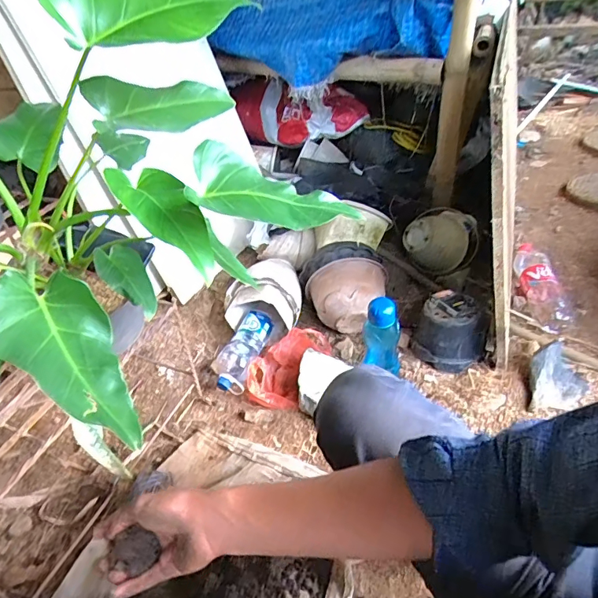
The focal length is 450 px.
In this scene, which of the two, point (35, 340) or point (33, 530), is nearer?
point (35, 340)

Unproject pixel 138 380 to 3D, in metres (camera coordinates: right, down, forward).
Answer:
(-0.425, 0.215, 1.190)

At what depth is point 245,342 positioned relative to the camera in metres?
1.145

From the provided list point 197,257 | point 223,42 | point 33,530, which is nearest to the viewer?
point 197,257

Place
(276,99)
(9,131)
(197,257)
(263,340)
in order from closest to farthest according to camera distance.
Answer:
(197,257) < (9,131) < (263,340) < (276,99)

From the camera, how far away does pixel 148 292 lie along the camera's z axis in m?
0.656

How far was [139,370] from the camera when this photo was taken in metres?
1.228

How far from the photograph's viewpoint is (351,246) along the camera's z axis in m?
1.185

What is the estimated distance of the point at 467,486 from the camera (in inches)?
13.26

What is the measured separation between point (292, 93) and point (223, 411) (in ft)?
3.379

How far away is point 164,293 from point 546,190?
1.343 metres

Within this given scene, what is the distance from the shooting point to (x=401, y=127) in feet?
4.915

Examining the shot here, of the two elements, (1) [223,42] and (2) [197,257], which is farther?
(1) [223,42]

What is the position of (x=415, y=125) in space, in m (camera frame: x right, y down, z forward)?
(0.375, -0.560, 1.455)

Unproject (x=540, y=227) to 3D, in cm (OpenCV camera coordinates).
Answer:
(74.9, -22.3, 139.6)

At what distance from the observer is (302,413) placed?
102.0 cm

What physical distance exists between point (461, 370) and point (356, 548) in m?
0.752

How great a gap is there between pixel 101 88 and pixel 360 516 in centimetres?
58.1

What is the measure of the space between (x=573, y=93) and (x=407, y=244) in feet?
4.592

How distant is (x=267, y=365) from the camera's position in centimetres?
110.0

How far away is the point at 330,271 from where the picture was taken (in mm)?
1157

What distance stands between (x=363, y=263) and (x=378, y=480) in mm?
798
